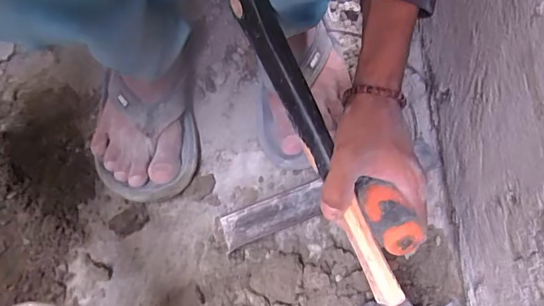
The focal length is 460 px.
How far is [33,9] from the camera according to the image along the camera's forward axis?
0.306m

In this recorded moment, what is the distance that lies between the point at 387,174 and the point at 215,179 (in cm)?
26.6

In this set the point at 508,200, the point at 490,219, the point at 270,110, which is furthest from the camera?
the point at 270,110

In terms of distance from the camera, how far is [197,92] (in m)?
0.627

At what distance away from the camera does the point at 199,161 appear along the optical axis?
1.869 feet

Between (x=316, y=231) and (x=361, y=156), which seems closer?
(x=361, y=156)

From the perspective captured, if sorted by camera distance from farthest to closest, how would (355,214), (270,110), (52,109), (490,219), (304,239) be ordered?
1. (52,109)
2. (270,110)
3. (304,239)
4. (355,214)
5. (490,219)

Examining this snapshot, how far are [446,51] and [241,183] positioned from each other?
0.276 m

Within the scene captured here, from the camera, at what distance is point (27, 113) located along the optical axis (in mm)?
623

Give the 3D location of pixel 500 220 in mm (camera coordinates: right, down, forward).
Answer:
(158, 47, 298)

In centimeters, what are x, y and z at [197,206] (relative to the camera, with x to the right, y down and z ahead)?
(-8.5, 6.4, 55.4)

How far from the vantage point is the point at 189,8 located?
0.671 m

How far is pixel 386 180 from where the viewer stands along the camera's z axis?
0.352 meters

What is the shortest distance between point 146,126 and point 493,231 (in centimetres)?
38.7

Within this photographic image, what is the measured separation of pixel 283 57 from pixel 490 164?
17.5 centimetres

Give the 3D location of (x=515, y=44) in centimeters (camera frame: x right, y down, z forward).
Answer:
(14.8, -6.6, 26.6)

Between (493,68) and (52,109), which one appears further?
(52,109)

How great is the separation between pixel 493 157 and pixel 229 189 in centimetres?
32.6

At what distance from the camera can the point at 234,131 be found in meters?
0.593

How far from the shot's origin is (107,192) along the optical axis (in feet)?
1.874

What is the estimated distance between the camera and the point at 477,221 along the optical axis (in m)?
0.351

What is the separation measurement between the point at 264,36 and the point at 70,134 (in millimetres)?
339

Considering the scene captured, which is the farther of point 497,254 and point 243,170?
point 243,170
